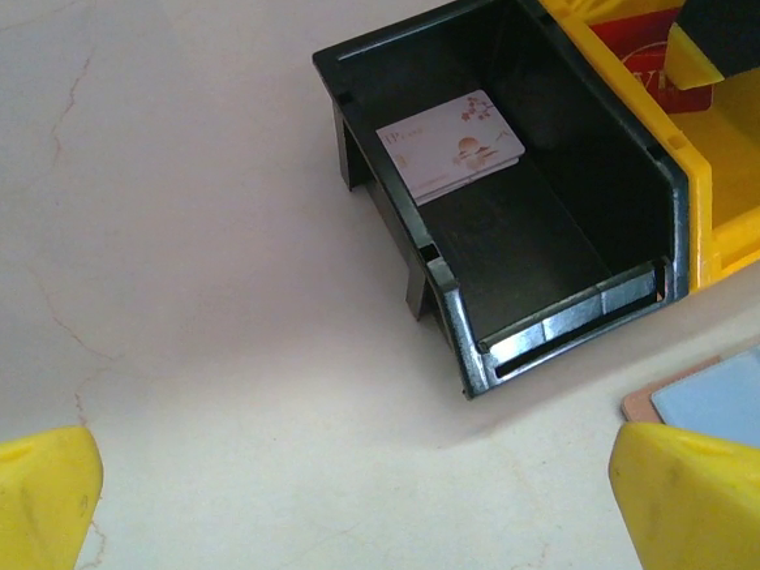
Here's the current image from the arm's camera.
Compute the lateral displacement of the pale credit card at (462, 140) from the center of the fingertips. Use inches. Compared with the fingertips, the pale credit card at (462, 140) sits off to the side by 2.7 inches right.
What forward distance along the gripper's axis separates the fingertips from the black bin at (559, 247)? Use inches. The approach-axis offset between the TCP and the black bin at (559, 247) is 7.7 inches.
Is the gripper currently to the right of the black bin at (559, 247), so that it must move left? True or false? false
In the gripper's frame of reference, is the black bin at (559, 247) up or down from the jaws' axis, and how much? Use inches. The up/down move of the end effector in its own frame that lines it up with the black bin at (559, 247) is 1.8 inches down.
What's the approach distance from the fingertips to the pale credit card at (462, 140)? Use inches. Along the gripper's pointing direction, the pale credit card at (462, 140) lies ahead of the fingertips by 9.6 inches.
